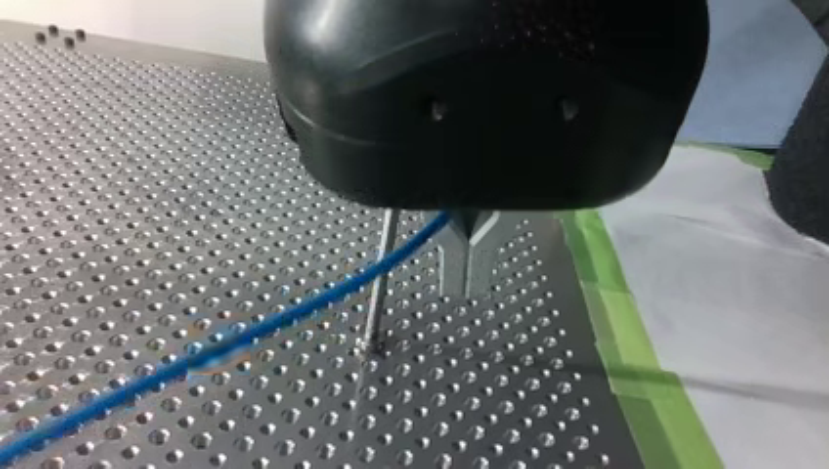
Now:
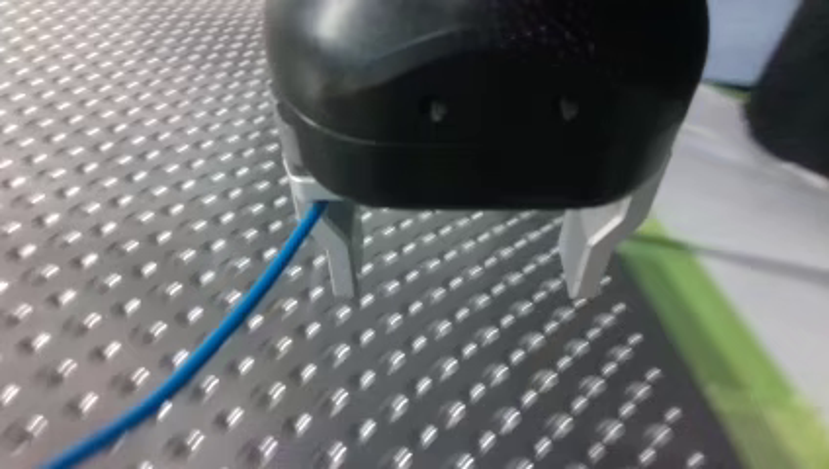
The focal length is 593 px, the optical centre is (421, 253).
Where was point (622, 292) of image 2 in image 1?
[609, 442]
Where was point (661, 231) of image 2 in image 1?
[653, 359]
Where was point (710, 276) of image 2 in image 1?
[696, 413]
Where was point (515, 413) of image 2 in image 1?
out of view
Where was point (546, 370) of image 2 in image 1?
out of view
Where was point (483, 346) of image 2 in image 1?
out of view
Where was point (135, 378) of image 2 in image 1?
out of view
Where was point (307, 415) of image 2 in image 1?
out of view
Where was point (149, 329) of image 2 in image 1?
out of view
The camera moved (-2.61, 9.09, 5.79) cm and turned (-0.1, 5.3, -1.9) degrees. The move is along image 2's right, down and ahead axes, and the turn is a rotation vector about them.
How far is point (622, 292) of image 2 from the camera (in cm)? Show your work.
In image 1: (609, 442)
Lens distortion: small
Corrected for the turn = (609, 442) rotated by (0.1, -5.3, 1.9) degrees = (544, 441)
Shift in y = 441 − 292 = 149 px
Pixels from centre = 441 − 253 = 188 px
Depth = (focal length × move down − pixels from centre × move ahead) ÷ shift = (593 × 9.09 − 188 × 5.79) ÷ 149 = (5390.37 − 1088.52) ÷ 149 = 4301.85 ÷ 149 = 28.9 cm
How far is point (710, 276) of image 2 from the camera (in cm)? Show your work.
In image 1: (696, 413)
Lens distortion: small
Corrected for the turn = (696, 413) rotated by (0.1, -5.3, 1.9) degrees = (627, 414)
Shift in y = 414 − 276 = 138 px
Pixels from centre = 414 − 253 = 161 px
Depth = (focal length × move down − pixels from centre × move ahead) ÷ shift = (593 × 9.09 − 161 × 5.79) ÷ 138 = (5390.37 − 932.19) ÷ 138 = 4458.18 ÷ 138 = 32.3 cm
